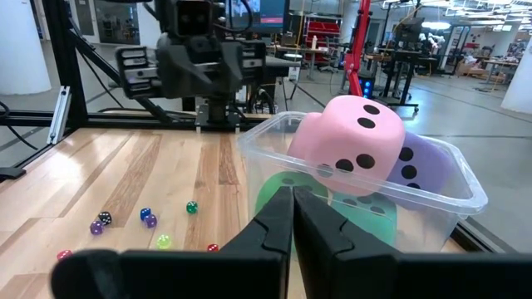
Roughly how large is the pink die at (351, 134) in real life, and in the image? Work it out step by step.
True span ≈ 9.9 cm
Edge pixels: (326, 185), (369, 100)
Span in pixels = √((369 − 326)² + (185 − 100)²) = 95 px
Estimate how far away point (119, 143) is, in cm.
63.6
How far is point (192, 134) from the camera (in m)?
0.72
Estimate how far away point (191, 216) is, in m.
0.42
